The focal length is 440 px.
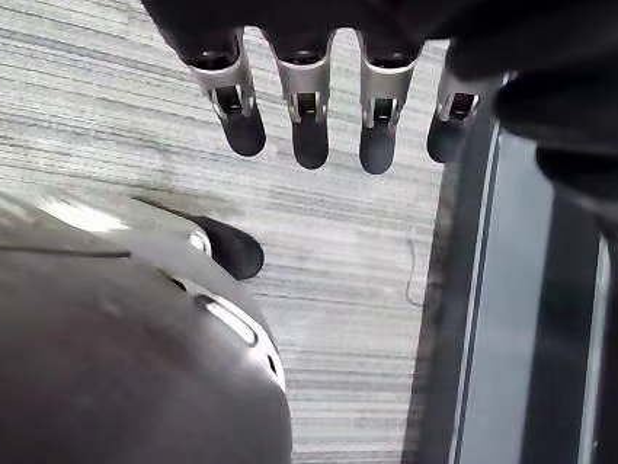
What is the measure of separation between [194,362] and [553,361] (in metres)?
0.56

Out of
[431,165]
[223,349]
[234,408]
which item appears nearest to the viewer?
[234,408]

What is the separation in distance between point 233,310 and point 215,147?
1.385 ft

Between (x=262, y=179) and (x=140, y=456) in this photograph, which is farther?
(x=262, y=179)

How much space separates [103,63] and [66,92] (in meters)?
0.05

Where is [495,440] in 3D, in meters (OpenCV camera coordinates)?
(0.236, 0.264, 0.521)

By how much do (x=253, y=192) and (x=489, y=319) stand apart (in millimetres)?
345

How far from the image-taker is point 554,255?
1.798ft

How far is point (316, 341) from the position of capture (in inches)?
24.25

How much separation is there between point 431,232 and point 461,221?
6.3 cm

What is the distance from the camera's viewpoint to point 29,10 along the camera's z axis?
553 millimetres

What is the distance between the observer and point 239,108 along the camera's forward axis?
13.8cm

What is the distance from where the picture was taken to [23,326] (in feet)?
0.36

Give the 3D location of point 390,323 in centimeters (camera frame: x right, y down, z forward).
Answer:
(12.2, 13.6, 63.9)

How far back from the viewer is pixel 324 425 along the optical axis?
0.61 m

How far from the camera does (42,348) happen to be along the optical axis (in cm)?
10.6

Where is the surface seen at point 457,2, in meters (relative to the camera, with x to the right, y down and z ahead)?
(0.021, -0.032, 0.063)

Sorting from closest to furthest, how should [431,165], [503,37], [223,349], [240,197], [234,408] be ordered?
[503,37], [234,408], [223,349], [240,197], [431,165]

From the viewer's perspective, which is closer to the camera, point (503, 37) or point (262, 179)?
point (503, 37)

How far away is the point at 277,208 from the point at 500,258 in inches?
11.79

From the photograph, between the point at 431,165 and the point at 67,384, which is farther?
the point at 431,165

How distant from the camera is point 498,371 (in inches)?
20.68

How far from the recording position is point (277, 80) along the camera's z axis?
1.997 feet
